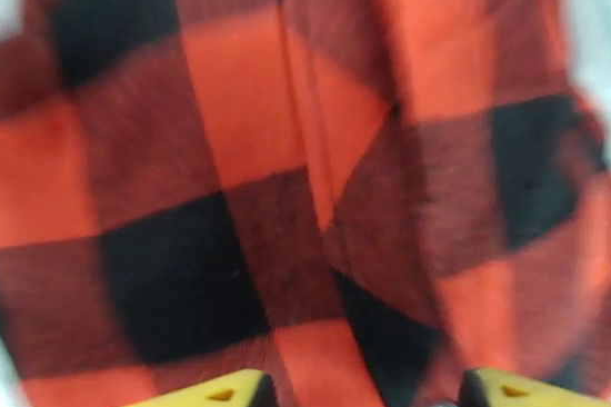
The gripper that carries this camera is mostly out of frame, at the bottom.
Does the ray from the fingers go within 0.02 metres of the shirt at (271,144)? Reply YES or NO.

NO

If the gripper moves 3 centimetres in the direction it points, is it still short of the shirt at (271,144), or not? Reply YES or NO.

YES

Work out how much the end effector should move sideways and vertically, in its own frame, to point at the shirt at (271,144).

0.029 metres to the left, 0.030 metres up

